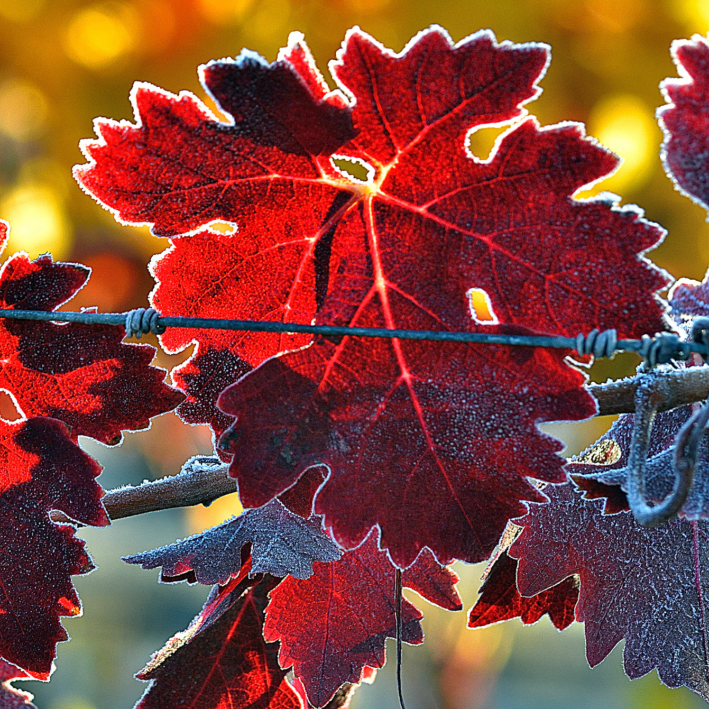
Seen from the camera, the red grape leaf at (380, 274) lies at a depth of 0.268 meters.
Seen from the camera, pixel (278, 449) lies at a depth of 0.262 meters.
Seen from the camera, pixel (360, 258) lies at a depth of 0.269 meters.
